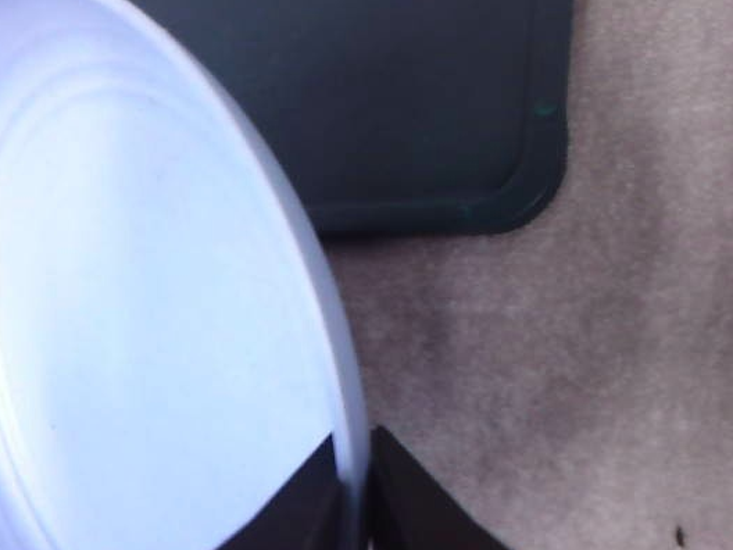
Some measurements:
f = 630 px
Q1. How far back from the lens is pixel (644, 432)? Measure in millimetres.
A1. 183 millimetres.

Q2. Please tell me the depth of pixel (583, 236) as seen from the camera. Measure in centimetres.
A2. 20.4 centimetres.

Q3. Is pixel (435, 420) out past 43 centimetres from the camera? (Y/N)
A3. N.

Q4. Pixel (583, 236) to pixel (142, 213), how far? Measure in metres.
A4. 0.134 metres.

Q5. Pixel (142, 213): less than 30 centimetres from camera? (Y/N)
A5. Y.

